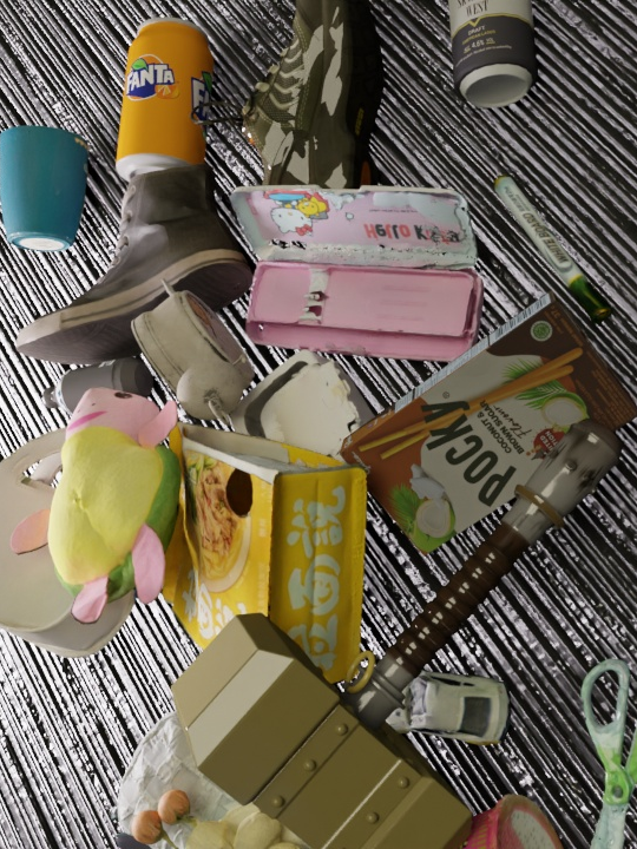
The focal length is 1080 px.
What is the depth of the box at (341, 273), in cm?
85.6
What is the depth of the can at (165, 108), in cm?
99.1
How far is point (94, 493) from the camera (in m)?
0.809
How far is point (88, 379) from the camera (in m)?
0.965
